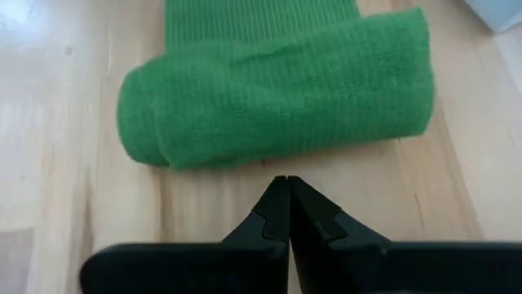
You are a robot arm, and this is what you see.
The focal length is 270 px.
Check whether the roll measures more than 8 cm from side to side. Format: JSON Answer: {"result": false}
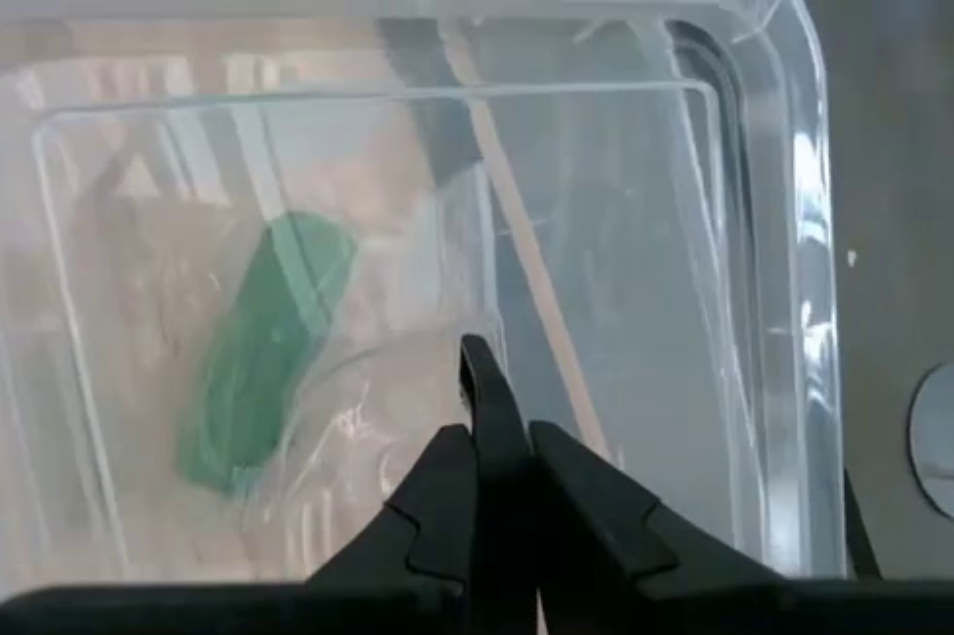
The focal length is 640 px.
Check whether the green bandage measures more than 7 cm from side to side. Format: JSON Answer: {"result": false}
